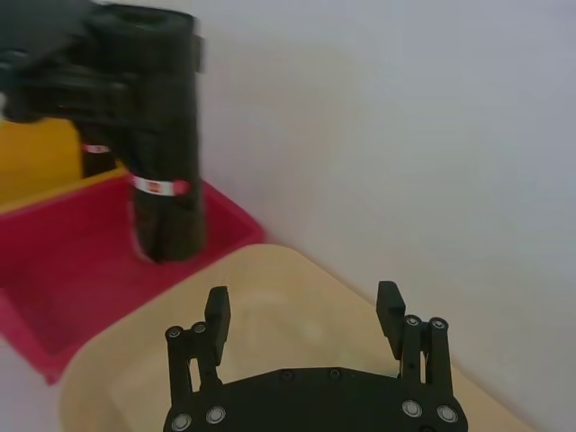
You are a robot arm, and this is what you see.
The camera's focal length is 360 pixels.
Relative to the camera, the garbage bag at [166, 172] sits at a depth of 7.8 inches.
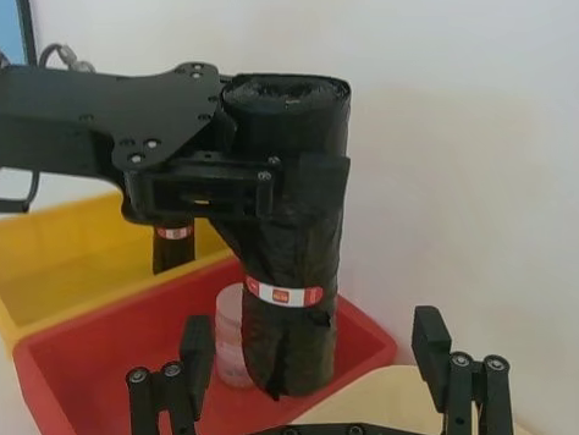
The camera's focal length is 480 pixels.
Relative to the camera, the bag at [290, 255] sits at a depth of 7.6 inches.
